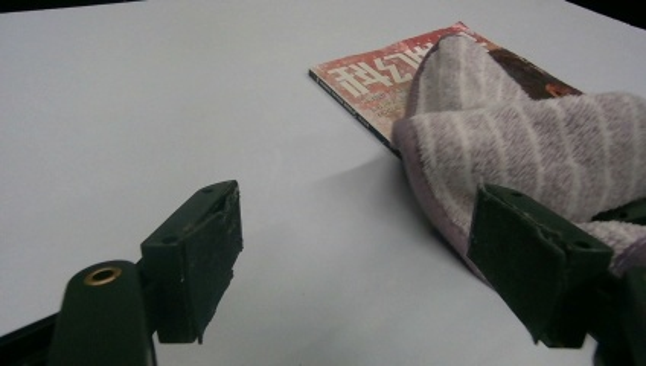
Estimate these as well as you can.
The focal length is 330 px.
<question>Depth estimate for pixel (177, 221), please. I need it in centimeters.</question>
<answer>7.4</answer>
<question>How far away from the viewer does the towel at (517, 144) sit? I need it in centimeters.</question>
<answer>15.7</answer>
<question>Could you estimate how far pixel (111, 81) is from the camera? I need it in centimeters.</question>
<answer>23.8</answer>
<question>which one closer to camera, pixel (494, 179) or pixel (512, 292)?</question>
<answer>pixel (512, 292)</answer>
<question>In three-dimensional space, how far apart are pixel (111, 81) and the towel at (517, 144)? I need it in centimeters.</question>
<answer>26.5</answer>
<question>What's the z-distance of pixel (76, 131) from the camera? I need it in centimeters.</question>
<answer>20.0</answer>
